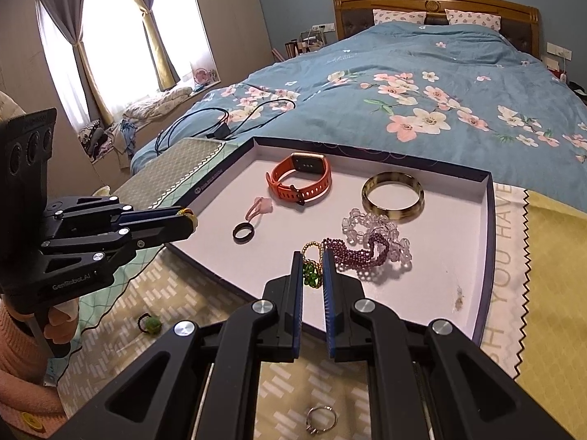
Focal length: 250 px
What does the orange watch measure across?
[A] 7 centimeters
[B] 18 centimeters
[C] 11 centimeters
[A]
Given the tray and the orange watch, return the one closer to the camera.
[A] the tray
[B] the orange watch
[A]
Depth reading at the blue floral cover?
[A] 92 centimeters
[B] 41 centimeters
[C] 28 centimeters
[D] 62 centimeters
[D]
